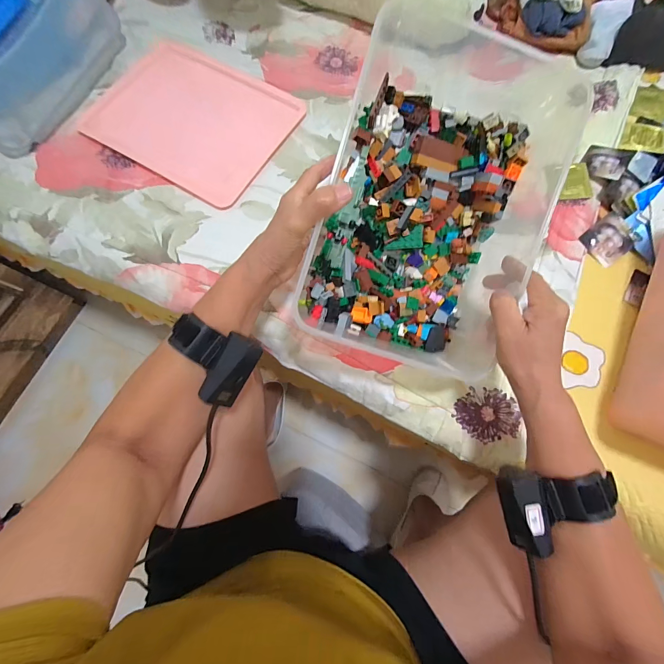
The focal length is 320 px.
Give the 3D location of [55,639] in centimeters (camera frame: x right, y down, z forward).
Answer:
(-13.1, 14.5, 15.3)

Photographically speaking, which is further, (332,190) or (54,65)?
(54,65)

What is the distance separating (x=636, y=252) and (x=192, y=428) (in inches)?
24.94

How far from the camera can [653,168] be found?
0.505 metres

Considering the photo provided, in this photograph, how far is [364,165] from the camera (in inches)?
15.63

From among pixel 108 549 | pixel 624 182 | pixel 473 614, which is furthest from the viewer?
pixel 624 182

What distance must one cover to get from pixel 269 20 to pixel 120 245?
1.650ft

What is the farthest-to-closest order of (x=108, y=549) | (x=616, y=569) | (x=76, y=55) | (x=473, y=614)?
1. (x=76, y=55)
2. (x=473, y=614)
3. (x=616, y=569)
4. (x=108, y=549)

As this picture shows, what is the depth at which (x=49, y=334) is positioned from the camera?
83.5 centimetres

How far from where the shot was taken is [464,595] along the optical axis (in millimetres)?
368

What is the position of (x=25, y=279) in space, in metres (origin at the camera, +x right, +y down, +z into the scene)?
(-0.696, -0.120, 0.736)

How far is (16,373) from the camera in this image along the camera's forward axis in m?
0.811

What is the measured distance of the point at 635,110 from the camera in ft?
1.785

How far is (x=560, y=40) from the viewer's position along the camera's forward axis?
0.544m

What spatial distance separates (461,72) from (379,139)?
12.69 inches

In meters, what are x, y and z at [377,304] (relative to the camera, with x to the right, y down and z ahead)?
(0.056, -0.034, 0.404)

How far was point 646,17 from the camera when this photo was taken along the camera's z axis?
54.2 centimetres

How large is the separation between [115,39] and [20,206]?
336 millimetres

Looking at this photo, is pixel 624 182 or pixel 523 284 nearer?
pixel 523 284

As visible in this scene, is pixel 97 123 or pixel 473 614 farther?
pixel 97 123

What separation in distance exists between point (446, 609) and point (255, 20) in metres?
0.959

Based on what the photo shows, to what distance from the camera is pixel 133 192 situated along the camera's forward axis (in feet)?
1.629

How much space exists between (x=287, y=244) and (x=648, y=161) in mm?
607
